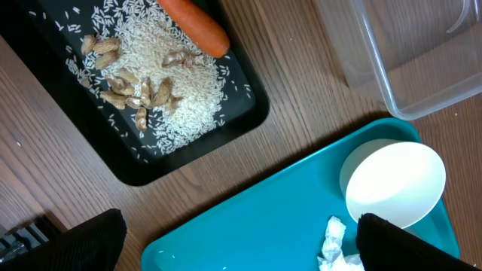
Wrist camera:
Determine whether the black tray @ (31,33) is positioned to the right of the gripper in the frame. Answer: No
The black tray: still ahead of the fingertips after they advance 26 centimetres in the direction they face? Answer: No
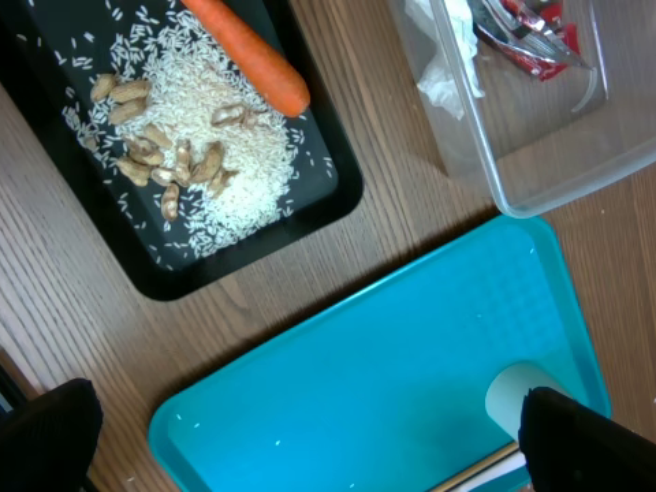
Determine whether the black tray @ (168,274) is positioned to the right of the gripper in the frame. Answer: No
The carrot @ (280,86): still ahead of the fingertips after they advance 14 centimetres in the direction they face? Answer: Yes
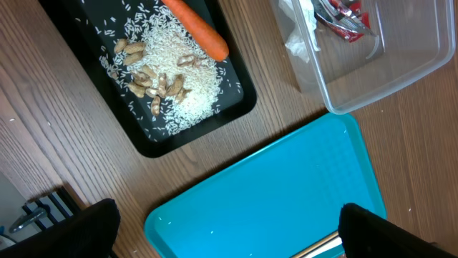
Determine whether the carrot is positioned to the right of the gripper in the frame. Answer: No
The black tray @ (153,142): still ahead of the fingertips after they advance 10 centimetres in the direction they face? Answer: Yes
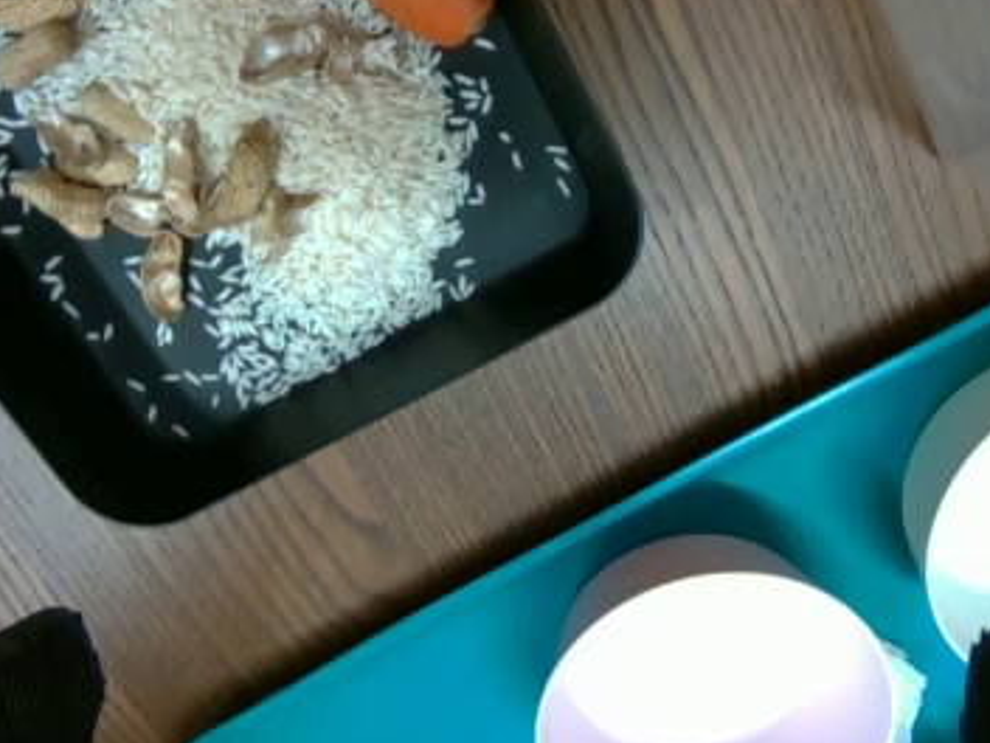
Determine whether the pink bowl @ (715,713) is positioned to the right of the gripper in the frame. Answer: Yes
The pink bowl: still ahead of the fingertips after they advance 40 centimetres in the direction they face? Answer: No
